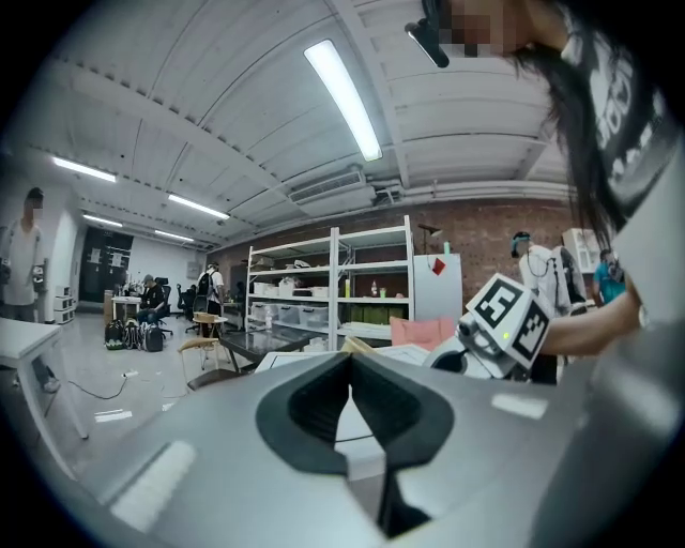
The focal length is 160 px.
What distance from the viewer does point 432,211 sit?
233.4 cm

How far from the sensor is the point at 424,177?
7.476 ft

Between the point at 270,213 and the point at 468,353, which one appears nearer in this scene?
the point at 468,353

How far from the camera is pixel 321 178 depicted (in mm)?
2419

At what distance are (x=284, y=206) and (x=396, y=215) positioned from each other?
2.323 meters

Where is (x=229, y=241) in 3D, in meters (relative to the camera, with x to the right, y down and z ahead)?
(-3.925, -1.087, 4.735)

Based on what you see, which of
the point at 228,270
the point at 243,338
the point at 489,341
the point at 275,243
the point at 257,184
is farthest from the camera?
the point at 228,270

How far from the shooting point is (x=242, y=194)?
266.9 centimetres

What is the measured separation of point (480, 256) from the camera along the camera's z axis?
1.981 meters

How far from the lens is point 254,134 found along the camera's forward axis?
4.745ft

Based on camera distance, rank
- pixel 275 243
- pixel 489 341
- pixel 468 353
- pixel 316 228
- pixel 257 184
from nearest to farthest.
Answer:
1. pixel 489 341
2. pixel 468 353
3. pixel 257 184
4. pixel 316 228
5. pixel 275 243

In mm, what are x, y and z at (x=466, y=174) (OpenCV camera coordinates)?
(1977, -1623, 2053)

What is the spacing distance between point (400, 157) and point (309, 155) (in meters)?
1.215

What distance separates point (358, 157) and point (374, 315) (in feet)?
7.186

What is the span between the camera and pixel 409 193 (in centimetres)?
219.2

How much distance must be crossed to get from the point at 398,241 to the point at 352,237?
0.717 m

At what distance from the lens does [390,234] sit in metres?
2.078

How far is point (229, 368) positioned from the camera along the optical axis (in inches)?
71.18

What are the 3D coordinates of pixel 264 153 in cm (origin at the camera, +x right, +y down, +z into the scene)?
(-111.4, -165.5, 179.2)

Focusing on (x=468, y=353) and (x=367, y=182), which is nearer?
(x=468, y=353)

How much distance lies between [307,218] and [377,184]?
1.627 meters

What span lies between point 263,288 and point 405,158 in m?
3.055

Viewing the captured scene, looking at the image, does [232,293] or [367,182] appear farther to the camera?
[232,293]
